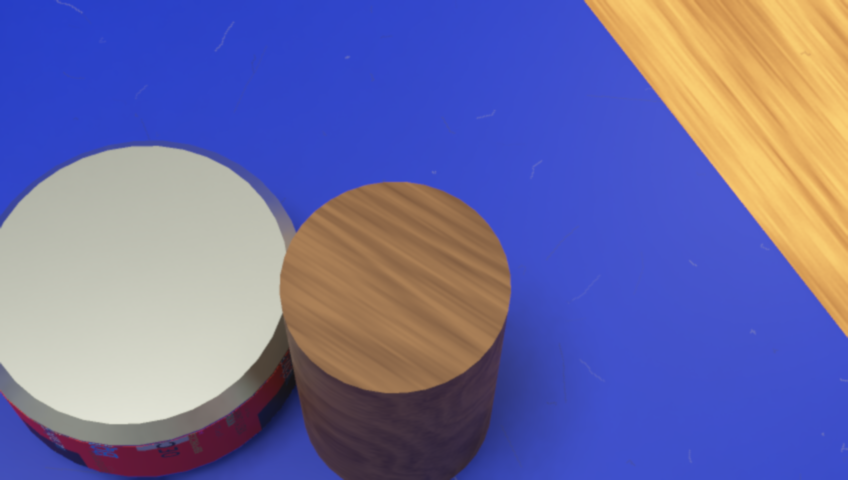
Relative to the camera, the cylinder at pixel (x=395, y=330) sits at a depth of 31cm.
Relative to the camera, the point at (x=423, y=375) sits at a depth of 31cm.
Relative to the camera, the can at pixel (x=144, y=308) sits at a depth of 36cm.
Relative to the camera, the point at (x=126, y=453) sits at a depth of 35cm.
Relative to the camera, the point at (x=141, y=342) sits at a depth of 35cm.
Relative to the camera, the point at (x=582, y=300) sits at a depth of 40cm.
